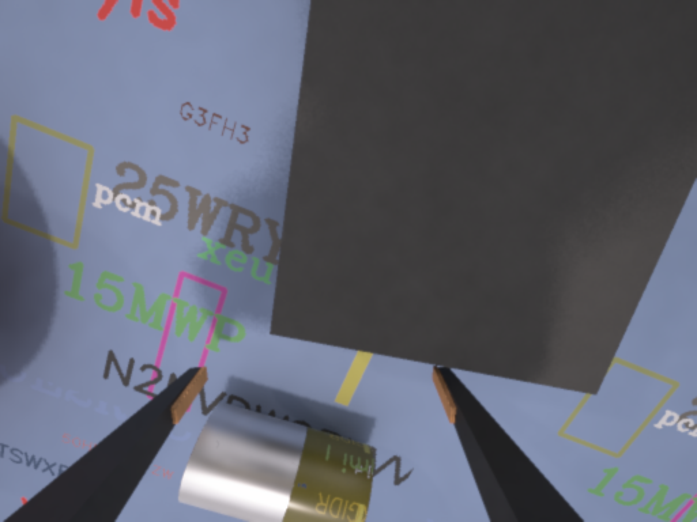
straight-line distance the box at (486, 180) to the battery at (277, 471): 11 centimeters.
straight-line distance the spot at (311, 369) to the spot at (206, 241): 6 centimeters.
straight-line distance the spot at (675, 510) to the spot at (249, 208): 21 centimeters.
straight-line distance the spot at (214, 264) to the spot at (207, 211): 2 centimeters.
